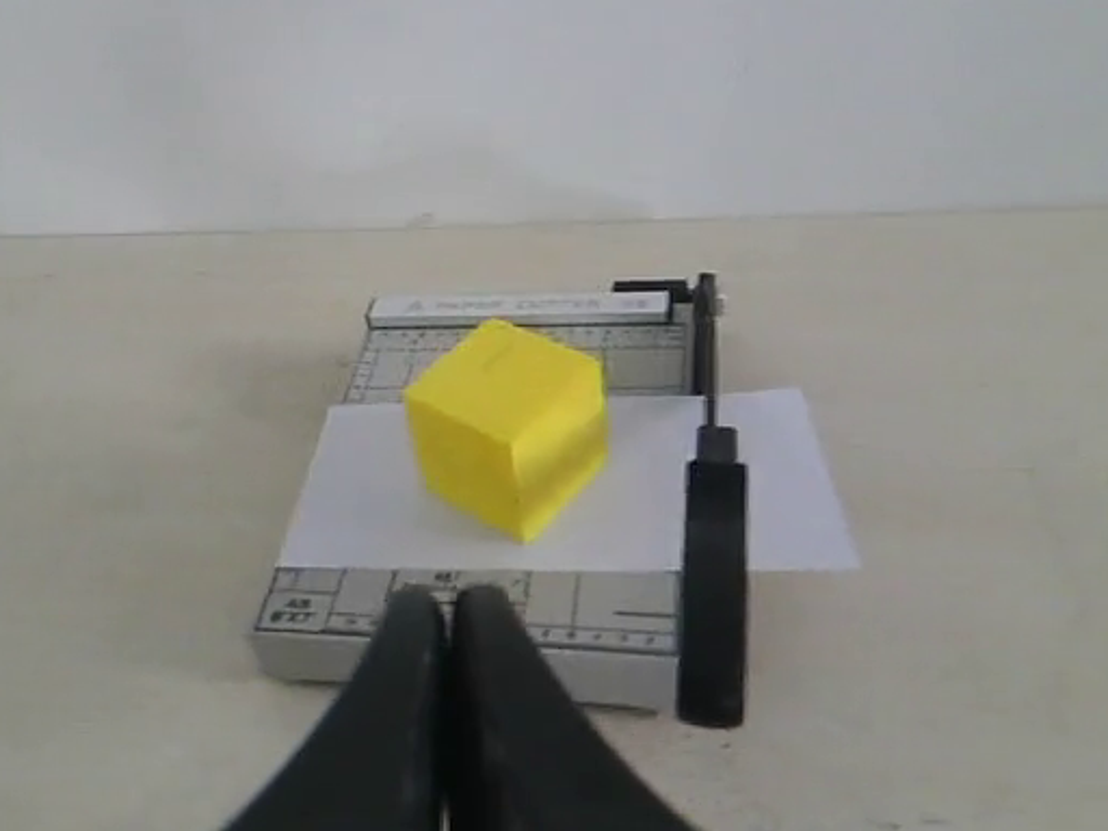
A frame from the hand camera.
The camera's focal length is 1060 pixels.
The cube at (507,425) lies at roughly 0.423 metres from the camera.
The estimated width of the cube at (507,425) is 0.093 metres.
